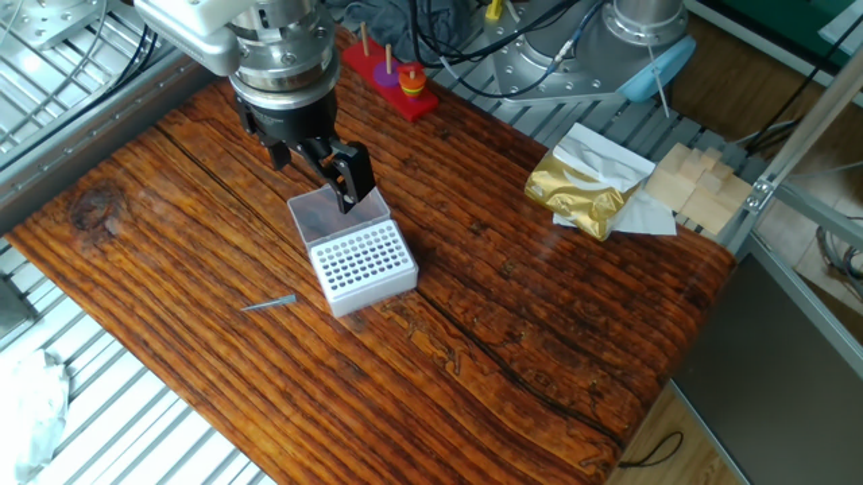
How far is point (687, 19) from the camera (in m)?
0.832
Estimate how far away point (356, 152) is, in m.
0.544
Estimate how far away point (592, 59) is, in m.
0.912
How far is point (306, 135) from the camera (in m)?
0.530
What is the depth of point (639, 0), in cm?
78.1
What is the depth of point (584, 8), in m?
0.896
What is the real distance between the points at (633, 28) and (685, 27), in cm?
7.4
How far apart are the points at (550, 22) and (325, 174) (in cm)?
53.0
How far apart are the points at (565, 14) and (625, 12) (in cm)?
12.0
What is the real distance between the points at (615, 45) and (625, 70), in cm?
4.1
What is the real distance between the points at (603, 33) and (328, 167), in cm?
49.5
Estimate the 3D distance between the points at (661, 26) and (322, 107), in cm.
51.2
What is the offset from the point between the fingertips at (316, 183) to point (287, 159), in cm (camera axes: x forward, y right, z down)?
1.2, -3.2, -2.7
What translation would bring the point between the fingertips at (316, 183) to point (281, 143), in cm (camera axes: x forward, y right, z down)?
-1.3, -3.3, -4.0
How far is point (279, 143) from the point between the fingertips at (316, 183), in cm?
5.5
